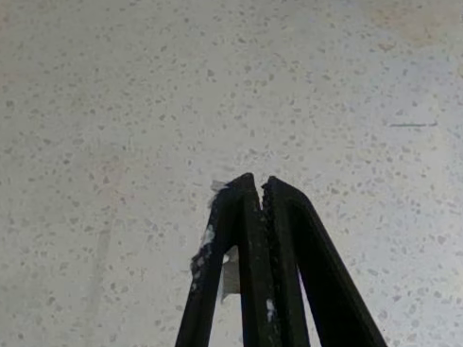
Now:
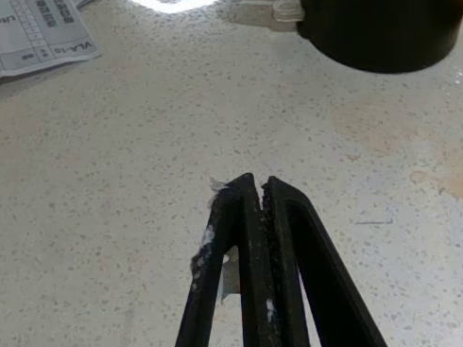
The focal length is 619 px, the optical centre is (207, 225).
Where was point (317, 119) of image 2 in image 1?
[341, 3]
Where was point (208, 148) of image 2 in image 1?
[206, 36]
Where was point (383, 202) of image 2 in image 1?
[425, 101]
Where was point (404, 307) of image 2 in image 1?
[455, 228]
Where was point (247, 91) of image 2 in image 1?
out of view
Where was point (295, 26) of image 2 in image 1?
out of view
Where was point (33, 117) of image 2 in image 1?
out of view
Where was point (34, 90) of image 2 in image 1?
out of view
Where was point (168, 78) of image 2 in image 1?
out of view
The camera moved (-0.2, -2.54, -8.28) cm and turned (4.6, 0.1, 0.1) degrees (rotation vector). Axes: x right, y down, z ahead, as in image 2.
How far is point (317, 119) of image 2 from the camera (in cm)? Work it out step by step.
Match in image 1: (341, 3)
Lens distortion: small
Without the rotation = (341, 3) rotated by (-4.6, -0.1, -0.1) degrees = (336, 57)
Parallax in y = 57 − 119 = -62 px
Pixels from centre = 57 − 225 = -168 px
Depth = (focal length × move down − pixels from centre × move ahead) ÷ parallax = (619 × (-2.54) − (-168) × (-8.28)) ÷ (-62) = (-1572.26 − 1391.04) ÷ (-62) = -2963.3 ÷ (-62) = 47.8 cm
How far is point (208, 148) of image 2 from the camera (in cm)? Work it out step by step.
Match in image 1: (206, 36)
Lens distortion: small
Without the rotation = (206, 36) rotated by (-4.6, -0.1, -0.1) degrees = (205, 89)
Parallax in y = 89 − 148 = -59 px
Pixels from centre = 89 − 225 = -136 px
Depth = (focal length × move down − pixels from centre × move ahead) ÷ parallax = (619 × (-2.54) − (-136) × (-8.28)) ÷ (-59) = (-1572.26 − 1126.08) ÷ (-59) = -2698.34 ÷ (-59) = 45.7 cm
